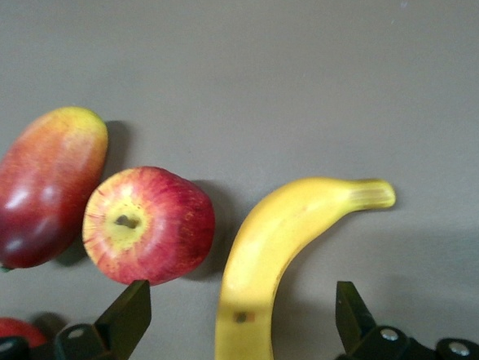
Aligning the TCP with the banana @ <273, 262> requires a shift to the right.
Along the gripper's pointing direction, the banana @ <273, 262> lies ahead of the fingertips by 0.012 meters.
